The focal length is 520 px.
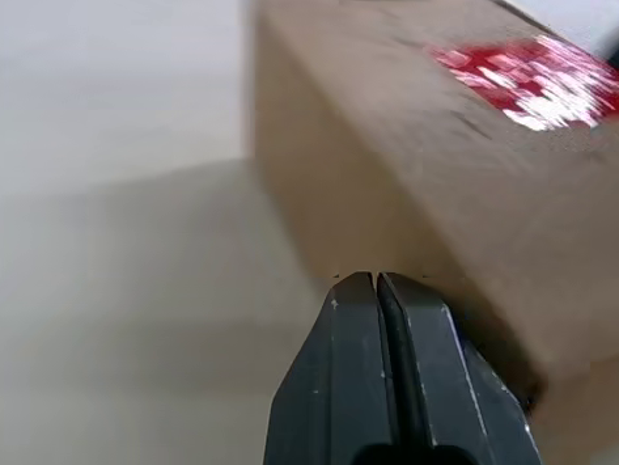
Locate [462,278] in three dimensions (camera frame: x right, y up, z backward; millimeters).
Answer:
(24, -7, -80)

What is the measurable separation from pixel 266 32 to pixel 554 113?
80 mm

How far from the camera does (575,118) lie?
118 mm

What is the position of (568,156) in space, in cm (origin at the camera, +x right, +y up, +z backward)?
(5.5, 1.6, -10.6)

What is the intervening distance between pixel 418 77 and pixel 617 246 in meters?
0.064

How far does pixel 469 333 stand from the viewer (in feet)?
0.261

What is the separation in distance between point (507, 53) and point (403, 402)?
0.115m

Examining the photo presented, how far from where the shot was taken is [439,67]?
0.133m

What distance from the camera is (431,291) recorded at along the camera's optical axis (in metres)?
0.085

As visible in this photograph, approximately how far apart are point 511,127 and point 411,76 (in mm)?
29

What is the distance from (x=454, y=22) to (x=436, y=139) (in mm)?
70

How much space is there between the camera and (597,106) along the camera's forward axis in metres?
0.123

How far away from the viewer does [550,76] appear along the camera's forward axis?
0.436 feet

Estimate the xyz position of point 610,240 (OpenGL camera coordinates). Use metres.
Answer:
(0.053, -0.001, -0.087)

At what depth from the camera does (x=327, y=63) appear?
12.7 centimetres

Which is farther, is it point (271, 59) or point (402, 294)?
point (271, 59)

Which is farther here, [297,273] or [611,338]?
[297,273]

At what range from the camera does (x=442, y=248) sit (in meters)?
0.085

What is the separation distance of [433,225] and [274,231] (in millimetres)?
75

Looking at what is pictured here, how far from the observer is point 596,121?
118mm

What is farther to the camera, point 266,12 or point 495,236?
point 266,12
